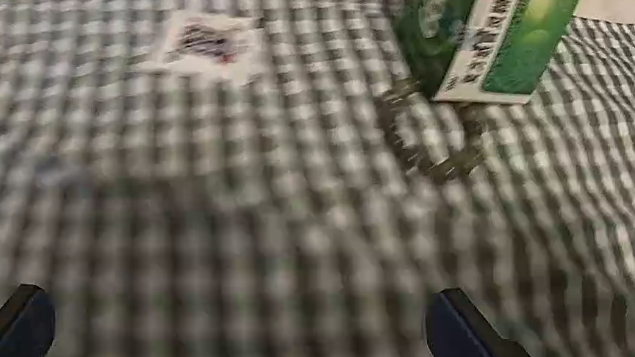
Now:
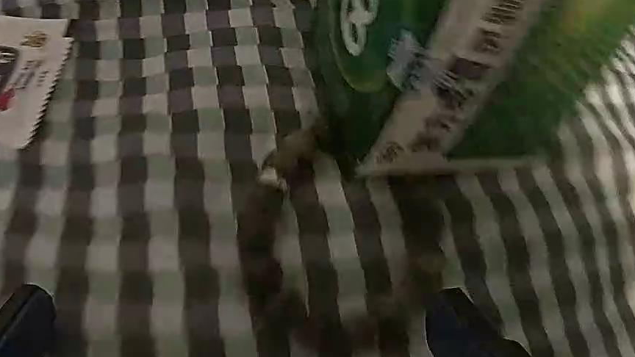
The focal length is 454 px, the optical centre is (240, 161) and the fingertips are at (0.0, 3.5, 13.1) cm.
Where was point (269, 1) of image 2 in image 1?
[373, 15]
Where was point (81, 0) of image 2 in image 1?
[260, 8]
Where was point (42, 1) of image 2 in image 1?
[232, 6]
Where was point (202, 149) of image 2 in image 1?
[350, 90]
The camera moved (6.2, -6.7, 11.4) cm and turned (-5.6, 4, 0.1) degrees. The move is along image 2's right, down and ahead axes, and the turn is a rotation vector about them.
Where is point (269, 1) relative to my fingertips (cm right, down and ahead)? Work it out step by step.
In image 1: (373, 15)
Lens distortion: too large to triangulate
Depth ≈ 19.0 cm
Right of the camera ≈ 1.3 cm
Down from the camera ≈ -7.0 cm
Offset = (right, down, depth) - fingertips = (1.3, -7.0, 19.0) - (0.0, 3.5, 13.1) = (1.3, -10.5, 5.9) cm
Would closing now pinch that exact spot? no
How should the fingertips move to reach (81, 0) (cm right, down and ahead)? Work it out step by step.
In image 1: (260, 8)
Lens distortion: too large to triangulate
Depth ≈ 18.3 cm
Right of the camera ≈ -7.0 cm
Down from the camera ≈ -7.1 cm
Offset = (right, down, depth) - fingertips = (-7.0, -7.1, 18.3) - (0.0, 3.5, 13.1) = (-7.0, -10.6, 5.2) cm
Would closing now pinch that exact spot? no
